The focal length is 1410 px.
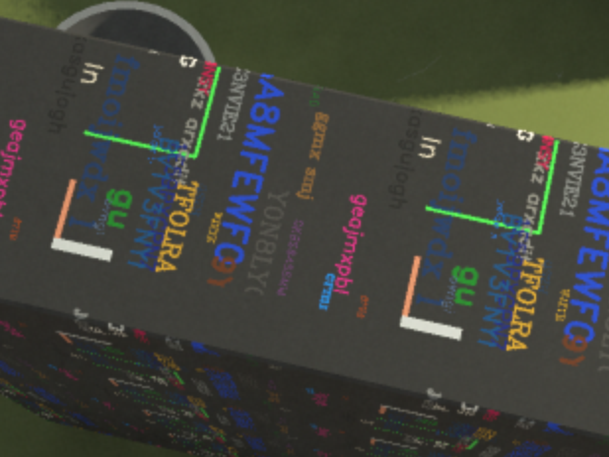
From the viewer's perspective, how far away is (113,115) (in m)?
0.263

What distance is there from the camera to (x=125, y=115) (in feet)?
0.862

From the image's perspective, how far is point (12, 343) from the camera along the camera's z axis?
0.314m

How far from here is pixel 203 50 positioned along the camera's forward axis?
48.7 centimetres

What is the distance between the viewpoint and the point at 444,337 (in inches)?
9.90
